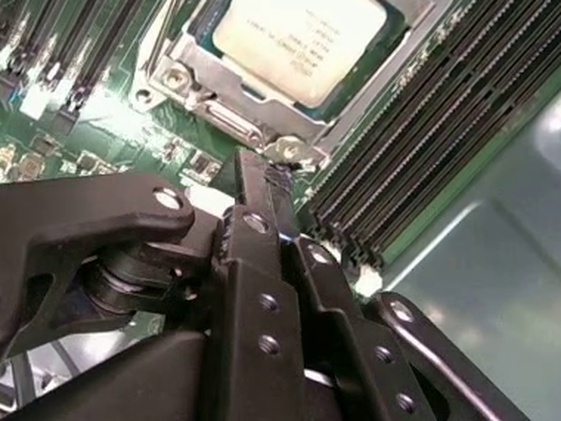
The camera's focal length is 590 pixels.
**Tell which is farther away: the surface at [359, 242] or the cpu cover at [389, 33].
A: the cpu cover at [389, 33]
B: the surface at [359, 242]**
B

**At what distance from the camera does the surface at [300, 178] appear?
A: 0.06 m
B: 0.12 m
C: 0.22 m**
C

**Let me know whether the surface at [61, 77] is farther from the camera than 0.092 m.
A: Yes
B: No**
A

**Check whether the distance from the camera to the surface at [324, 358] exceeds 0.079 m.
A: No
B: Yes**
B

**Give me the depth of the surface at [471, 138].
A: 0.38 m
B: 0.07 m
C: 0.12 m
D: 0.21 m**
D

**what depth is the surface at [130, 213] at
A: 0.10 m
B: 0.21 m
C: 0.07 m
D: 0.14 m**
A

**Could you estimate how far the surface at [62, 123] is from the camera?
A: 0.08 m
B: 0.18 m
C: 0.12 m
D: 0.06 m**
B

